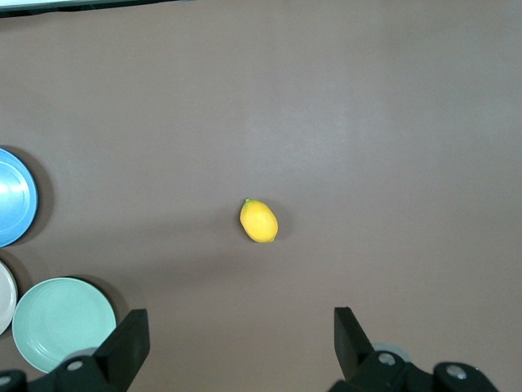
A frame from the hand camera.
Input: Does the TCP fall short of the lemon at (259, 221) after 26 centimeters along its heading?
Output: Yes.
